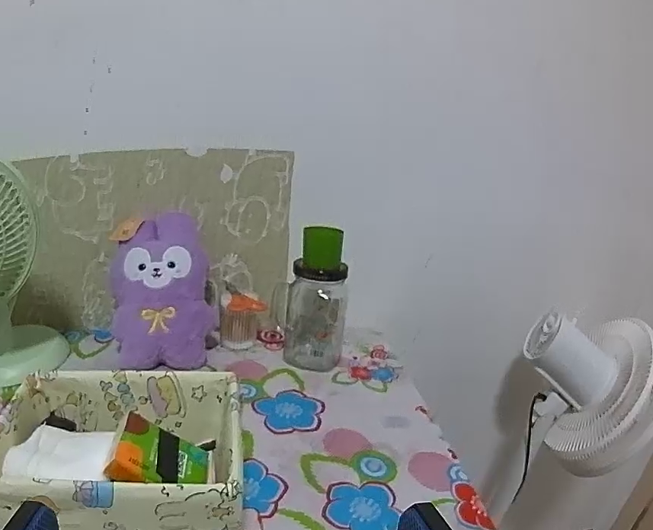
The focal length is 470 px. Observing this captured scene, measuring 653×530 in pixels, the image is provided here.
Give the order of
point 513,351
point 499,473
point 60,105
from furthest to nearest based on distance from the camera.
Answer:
point 499,473
point 513,351
point 60,105

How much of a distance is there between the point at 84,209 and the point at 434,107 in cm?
55.2

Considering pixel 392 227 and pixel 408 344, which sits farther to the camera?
pixel 408 344

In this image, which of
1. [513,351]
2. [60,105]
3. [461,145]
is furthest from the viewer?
[513,351]

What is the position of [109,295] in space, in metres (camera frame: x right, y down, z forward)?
(-0.335, 0.038, 0.676)

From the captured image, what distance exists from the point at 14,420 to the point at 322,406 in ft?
1.133

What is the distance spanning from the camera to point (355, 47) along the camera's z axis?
0.653 metres

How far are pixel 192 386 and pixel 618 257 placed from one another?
2.884 ft

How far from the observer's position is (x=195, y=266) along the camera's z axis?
615 mm

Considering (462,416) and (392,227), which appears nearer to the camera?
(392,227)

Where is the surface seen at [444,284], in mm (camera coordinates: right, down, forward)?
(201, 26, 785)

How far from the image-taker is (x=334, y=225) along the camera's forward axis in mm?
721

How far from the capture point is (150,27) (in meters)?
0.584

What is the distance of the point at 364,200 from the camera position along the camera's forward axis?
721 mm

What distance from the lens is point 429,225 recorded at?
2.465 feet

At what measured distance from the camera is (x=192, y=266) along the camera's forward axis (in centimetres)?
61.2

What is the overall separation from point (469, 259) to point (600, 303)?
353mm

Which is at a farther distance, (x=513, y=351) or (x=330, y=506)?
(x=513, y=351)

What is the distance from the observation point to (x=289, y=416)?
509 mm

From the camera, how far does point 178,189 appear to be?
66.0 cm

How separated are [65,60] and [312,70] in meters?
0.354

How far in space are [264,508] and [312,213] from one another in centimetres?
45.0

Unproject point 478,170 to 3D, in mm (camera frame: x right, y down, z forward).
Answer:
(253, -163, 744)
